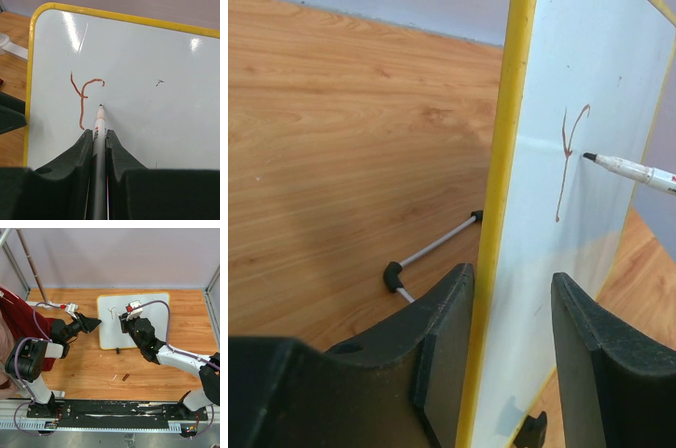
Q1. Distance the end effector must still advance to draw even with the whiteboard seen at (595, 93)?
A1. approx. 8cm

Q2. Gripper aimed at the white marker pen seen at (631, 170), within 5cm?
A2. no

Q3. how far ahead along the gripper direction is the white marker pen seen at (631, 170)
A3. approx. 7cm

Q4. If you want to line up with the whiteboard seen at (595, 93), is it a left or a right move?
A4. right

